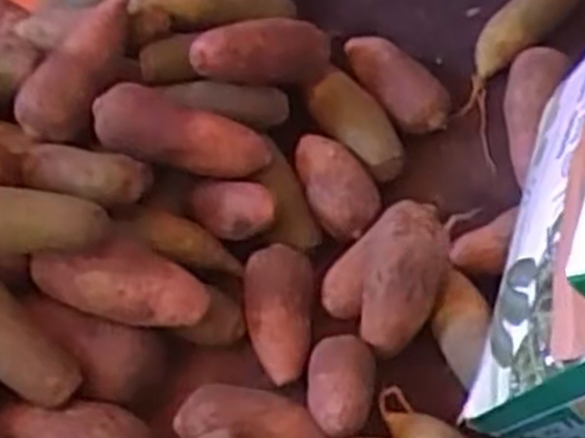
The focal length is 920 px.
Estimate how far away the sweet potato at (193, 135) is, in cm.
88.5
